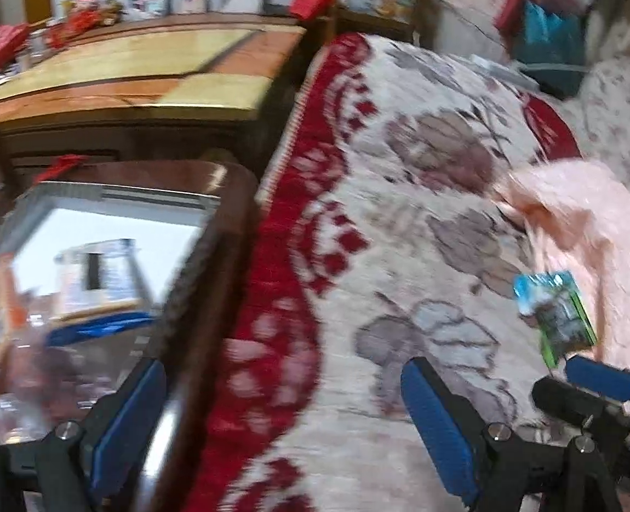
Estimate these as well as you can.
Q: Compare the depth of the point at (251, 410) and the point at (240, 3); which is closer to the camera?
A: the point at (251, 410)
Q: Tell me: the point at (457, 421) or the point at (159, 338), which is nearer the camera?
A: the point at (457, 421)
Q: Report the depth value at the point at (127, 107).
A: approximately 451 mm
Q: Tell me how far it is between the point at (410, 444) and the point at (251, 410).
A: approximately 111 mm
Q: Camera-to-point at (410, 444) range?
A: approximately 195 mm
